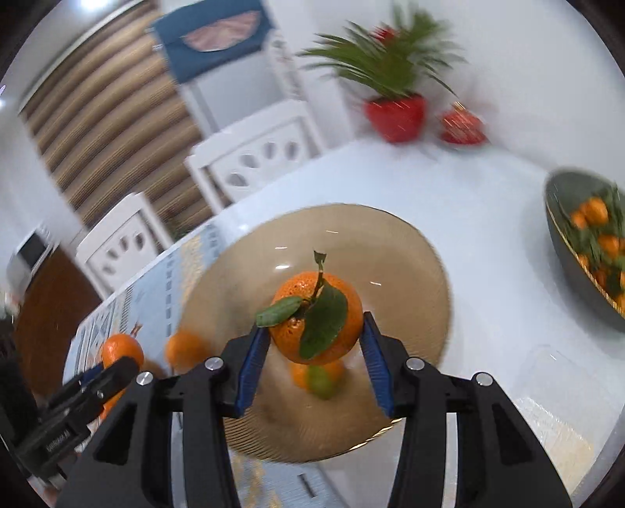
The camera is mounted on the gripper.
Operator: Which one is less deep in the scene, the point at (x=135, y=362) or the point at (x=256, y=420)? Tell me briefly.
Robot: The nearer one is the point at (x=135, y=362).
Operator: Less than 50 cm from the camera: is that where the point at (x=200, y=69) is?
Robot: Nope
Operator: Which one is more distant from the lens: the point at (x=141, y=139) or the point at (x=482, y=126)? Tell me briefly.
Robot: The point at (x=141, y=139) is the more distant one.
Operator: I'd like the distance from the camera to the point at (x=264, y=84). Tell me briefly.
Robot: It's 85.2 cm away.
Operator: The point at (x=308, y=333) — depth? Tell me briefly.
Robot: 9.8 cm.
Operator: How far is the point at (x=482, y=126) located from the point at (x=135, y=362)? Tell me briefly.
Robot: 62.9 cm
